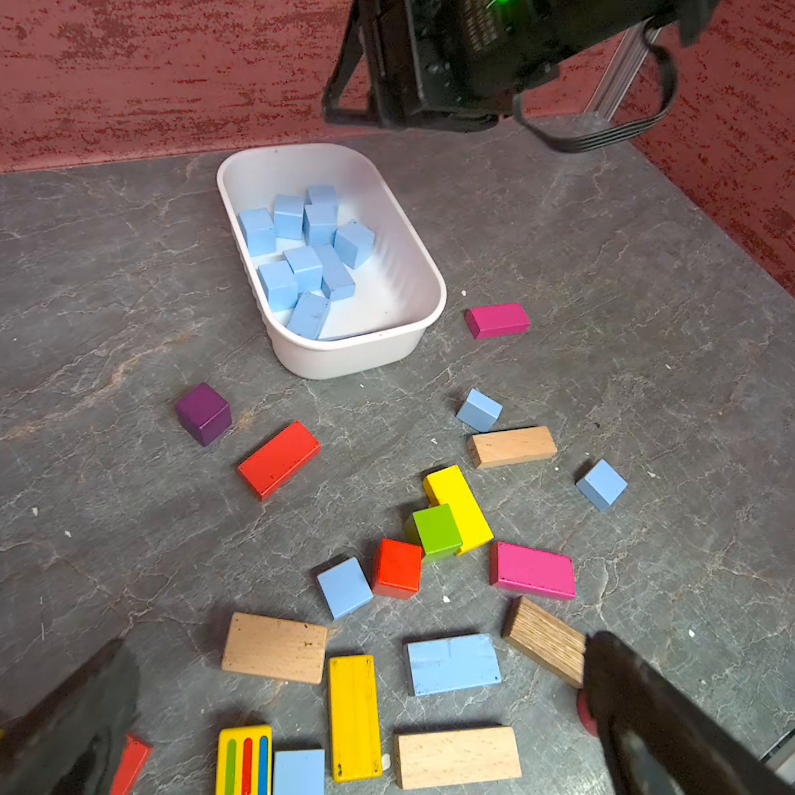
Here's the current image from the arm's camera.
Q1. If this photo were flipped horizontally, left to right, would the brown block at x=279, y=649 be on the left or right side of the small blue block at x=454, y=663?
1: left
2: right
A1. 2

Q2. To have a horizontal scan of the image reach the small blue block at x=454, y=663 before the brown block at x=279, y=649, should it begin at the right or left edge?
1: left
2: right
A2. 2

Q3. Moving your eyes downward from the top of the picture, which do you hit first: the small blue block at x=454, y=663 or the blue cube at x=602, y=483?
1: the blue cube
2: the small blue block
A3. 1

